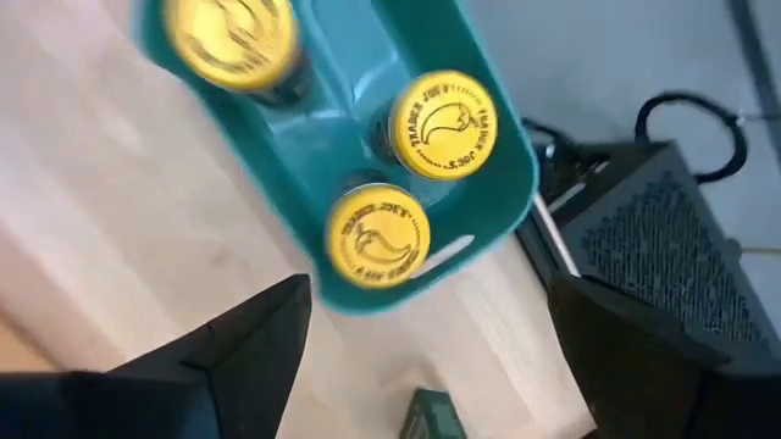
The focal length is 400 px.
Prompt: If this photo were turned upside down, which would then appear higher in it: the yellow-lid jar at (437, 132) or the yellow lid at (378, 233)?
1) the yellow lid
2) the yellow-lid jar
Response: 1

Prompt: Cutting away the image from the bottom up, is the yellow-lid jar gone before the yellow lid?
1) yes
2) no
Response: 2

